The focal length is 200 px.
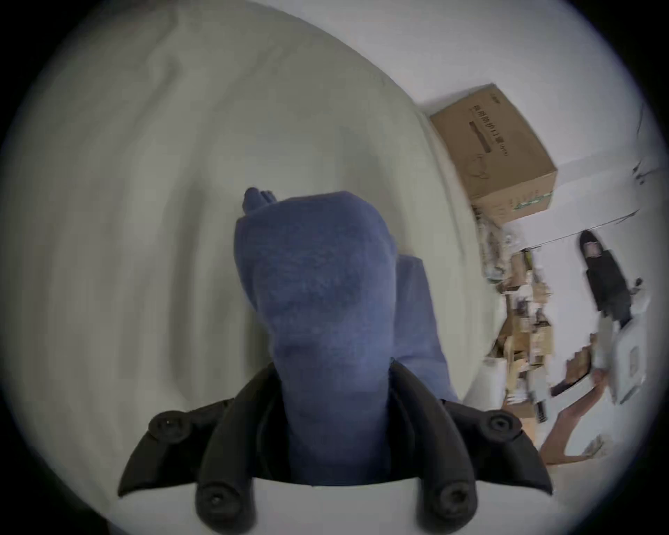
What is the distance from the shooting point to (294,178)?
14.9cm

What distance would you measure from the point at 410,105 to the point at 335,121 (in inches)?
28.30

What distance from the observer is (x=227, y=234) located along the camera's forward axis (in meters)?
0.108

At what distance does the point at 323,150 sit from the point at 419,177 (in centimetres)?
24.5

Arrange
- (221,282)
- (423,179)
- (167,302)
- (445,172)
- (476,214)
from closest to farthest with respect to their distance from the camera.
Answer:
(167,302)
(221,282)
(423,179)
(445,172)
(476,214)

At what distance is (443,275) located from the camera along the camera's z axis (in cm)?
29.6

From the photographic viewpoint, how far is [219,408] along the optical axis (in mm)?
56

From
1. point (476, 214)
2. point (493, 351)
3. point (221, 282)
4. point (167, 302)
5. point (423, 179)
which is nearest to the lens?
point (167, 302)

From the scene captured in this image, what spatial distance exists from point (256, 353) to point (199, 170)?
123mm

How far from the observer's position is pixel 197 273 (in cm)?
9.3

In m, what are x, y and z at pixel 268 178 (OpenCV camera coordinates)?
(-0.050, -0.067, 0.133)

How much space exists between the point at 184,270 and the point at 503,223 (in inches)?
57.33

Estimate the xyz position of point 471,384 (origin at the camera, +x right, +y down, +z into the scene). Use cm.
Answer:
(31.1, 26.4, 33.1)

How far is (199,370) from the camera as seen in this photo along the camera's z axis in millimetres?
81

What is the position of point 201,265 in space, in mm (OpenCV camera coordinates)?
(-75, -2, 95)

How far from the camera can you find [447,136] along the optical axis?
30.89 inches

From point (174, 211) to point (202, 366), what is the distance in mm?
90

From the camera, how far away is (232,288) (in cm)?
10.4

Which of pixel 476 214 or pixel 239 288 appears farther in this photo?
pixel 476 214

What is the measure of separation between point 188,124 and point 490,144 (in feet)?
3.587

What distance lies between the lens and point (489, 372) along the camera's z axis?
25.95 inches

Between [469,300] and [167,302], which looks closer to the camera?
[167,302]

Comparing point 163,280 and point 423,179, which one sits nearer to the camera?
point 163,280
